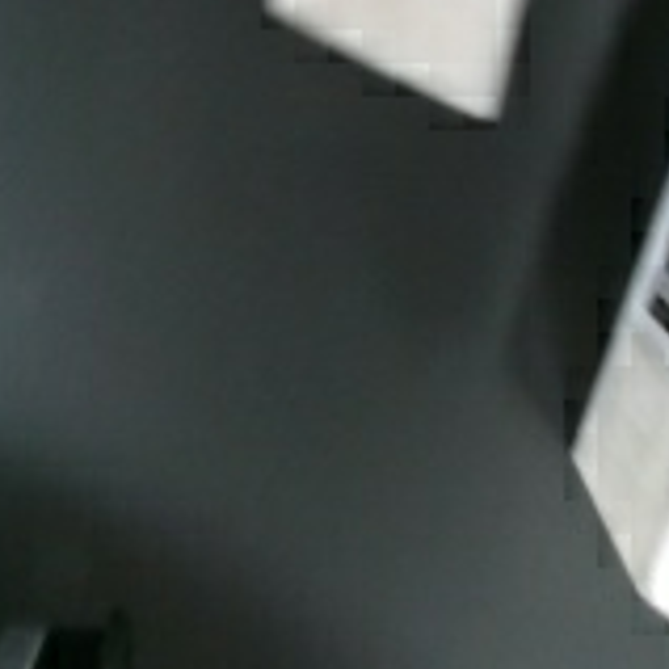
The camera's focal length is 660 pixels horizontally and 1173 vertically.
Input: Report the point-to-point distance between the surface at x=191, y=149 and the surface at x=170, y=477. Use inches.
Output: In the real scene, the surface at x=191, y=149 and the surface at x=170, y=477 are separated by 1.4 inches, point to point.
Input: what depth is the surface at x=313, y=284 at
Use inches.
Output: In this image, the depth of the surface at x=313, y=284 is roughly 4.8 inches.
Input: At what distance from the camera does the surface at x=191, y=149 appear in inches?
Output: From the lens, the surface at x=191, y=149 is about 4.6 inches away.
Input: Looking at this photo, what's the depth of the surface at x=204, y=338 in inches?
Output: From the viewpoint of this photo, the surface at x=204, y=338 is 4.8 inches away.
Input: Can you estimate how far the surface at x=326, y=658 is from the surface at x=313, y=284 in inches?
Output: In the real scene, the surface at x=313, y=284 and the surface at x=326, y=658 are separated by 1.7 inches, point to point.
Input: What distance separates the surface at x=250, y=406 from the camera in inches?
Output: The depth of the surface at x=250, y=406 is 4.9 inches.
Input: From the surface at x=250, y=406, how far is the surface at x=595, y=662 in inches?
Output: As the crow flies, the surface at x=250, y=406 to the surface at x=595, y=662 is 3.0 inches.
